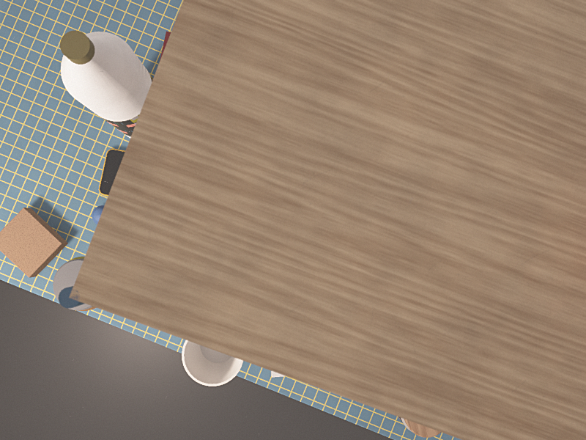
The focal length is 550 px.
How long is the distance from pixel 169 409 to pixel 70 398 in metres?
0.29

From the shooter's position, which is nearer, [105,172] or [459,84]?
[459,84]

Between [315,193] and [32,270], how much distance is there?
662 millimetres

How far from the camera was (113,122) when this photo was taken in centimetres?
71.6

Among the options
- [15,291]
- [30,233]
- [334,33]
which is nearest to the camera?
[334,33]

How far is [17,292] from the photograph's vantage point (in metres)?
1.64

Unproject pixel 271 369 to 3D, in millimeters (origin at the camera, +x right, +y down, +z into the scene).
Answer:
(-12, 83, 305)

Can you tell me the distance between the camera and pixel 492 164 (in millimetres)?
314

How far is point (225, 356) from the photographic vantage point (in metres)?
0.85

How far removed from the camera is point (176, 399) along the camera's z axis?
1.65 meters

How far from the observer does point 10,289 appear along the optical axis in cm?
164.0

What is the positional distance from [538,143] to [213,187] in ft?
0.61

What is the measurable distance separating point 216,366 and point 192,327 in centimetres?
56.4

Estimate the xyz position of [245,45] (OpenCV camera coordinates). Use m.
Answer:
(-0.027, -0.099, 0.311)

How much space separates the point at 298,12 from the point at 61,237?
2.173 feet

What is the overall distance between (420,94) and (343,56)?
0.05 meters

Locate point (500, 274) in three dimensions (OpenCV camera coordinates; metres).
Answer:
(0.118, 0.031, 0.311)

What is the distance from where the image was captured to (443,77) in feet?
1.03

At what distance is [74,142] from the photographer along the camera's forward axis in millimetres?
862

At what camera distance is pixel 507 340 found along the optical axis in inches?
12.21

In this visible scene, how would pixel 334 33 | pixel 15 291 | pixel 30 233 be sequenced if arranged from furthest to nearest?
pixel 15 291 → pixel 30 233 → pixel 334 33

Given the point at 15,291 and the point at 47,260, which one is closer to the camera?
the point at 47,260

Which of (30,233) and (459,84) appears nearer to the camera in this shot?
(459,84)
